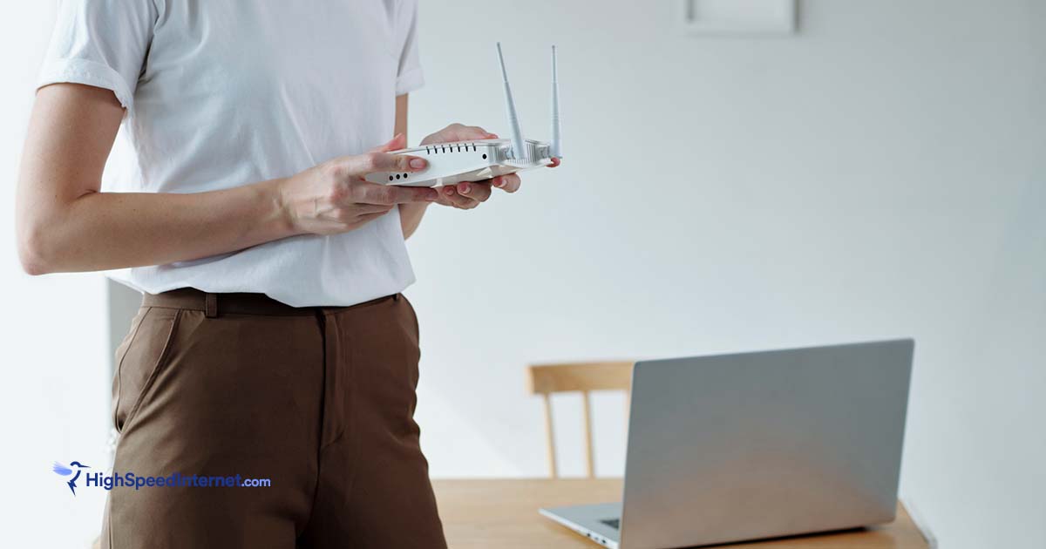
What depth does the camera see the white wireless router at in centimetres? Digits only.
118.1
